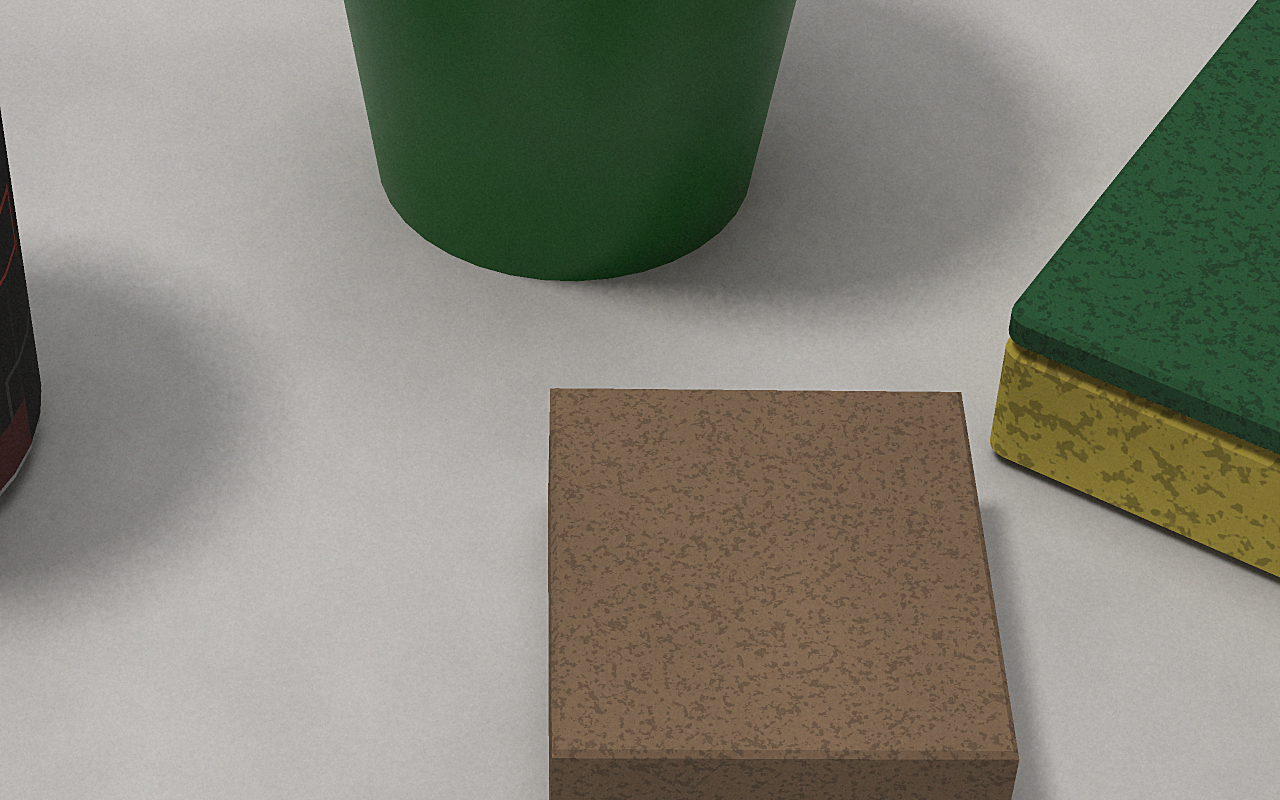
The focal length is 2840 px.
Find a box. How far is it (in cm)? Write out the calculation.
Location: (770, 599)
Edge pixels: (548, 594), (992, 594)
Apparent size = 992 - 548 = 444 px
Physical size ≈ 6.0 cm
Distance = focal length * physical size / apparent size = 2840 * 6.0 / 444 = 38.4 cm
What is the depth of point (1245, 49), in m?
0.47
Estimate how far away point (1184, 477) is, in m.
0.42
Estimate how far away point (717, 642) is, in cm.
37.6
